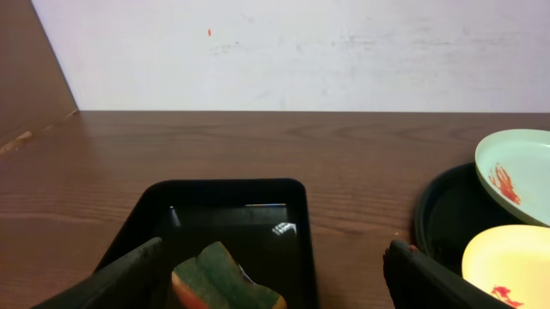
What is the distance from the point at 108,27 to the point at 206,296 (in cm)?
54.7

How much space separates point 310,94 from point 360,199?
0.279 m

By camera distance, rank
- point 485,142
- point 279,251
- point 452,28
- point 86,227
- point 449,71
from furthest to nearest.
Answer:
point 449,71
point 452,28
point 485,142
point 86,227
point 279,251

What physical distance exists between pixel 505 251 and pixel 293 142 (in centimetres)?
31.7

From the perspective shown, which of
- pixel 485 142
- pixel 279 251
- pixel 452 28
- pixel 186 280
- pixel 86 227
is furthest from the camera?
pixel 452 28

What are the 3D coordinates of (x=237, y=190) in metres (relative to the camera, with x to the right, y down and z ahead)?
(-0.048, 0.042, 0.337)

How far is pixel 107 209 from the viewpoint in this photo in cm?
35.8

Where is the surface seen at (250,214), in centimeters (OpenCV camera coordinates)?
(-3.2, 7.1, 33.7)

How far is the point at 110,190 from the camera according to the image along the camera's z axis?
0.392m

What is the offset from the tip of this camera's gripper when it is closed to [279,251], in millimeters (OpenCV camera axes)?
(4, 66, 193)

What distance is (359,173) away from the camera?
406 millimetres

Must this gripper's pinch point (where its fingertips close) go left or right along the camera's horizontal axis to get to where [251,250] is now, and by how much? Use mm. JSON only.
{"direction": "left", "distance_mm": 26}

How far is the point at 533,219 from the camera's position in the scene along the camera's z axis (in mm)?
285

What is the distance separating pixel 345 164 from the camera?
42.7 cm

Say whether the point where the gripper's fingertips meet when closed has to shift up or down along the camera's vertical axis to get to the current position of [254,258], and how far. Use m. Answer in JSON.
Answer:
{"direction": "down", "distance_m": 0.071}

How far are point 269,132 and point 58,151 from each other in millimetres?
379

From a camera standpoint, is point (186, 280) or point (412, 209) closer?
point (186, 280)

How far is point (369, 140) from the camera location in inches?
19.31

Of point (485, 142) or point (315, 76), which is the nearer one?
point (485, 142)

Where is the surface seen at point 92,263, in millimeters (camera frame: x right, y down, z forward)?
(-192, 112, 287)

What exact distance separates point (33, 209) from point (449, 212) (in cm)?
52.3

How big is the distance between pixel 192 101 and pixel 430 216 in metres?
0.497

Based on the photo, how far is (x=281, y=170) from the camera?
419 millimetres

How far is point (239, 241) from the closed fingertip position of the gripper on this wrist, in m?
0.219

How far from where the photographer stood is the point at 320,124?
0.548 m

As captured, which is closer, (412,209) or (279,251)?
(279,251)

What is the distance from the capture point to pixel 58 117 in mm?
607
